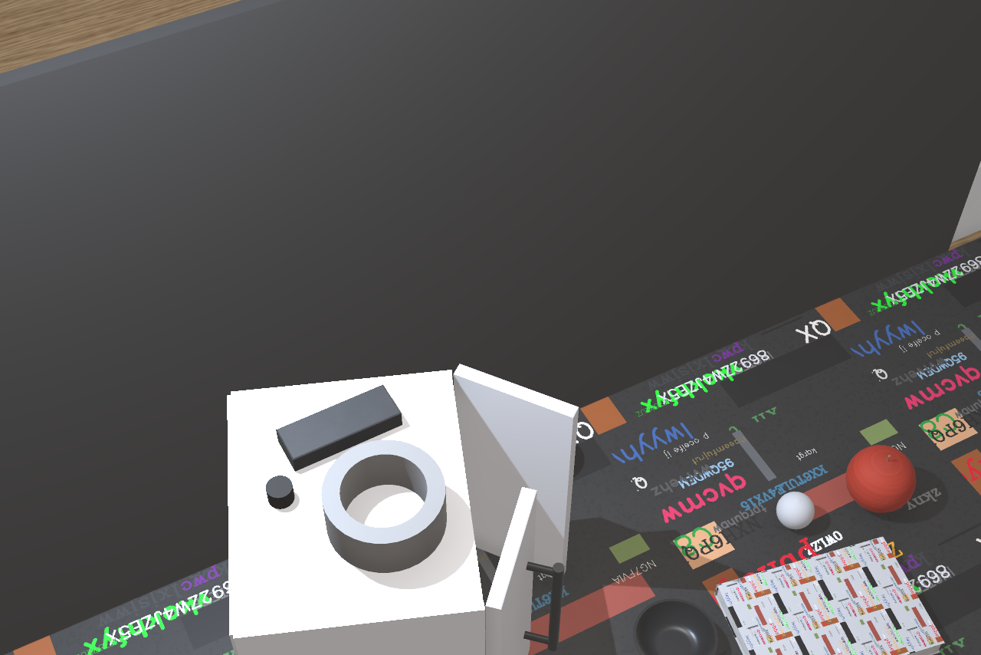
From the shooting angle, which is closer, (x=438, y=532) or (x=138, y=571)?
(x=438, y=532)

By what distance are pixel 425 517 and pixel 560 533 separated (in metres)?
0.322

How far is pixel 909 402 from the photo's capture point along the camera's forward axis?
5.689ft

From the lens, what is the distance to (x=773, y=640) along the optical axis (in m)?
1.502

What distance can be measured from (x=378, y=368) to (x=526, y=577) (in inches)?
29.12

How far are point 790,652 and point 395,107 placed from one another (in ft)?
2.523

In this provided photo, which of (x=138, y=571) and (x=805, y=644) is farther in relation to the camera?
(x=138, y=571)

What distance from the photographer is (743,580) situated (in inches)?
60.94

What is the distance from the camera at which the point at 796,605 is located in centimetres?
152.8

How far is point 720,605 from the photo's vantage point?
1552 millimetres

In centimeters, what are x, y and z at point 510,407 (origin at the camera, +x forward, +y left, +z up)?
(136.9, -2.0, -7.8)

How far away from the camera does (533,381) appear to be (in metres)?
2.250

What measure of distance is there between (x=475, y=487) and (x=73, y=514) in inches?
27.83

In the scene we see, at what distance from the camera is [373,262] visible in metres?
1.867

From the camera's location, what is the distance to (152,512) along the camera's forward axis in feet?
6.615

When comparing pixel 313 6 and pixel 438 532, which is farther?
pixel 313 6

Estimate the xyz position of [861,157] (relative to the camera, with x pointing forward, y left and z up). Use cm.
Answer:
(225.0, -59.0, 27.1)
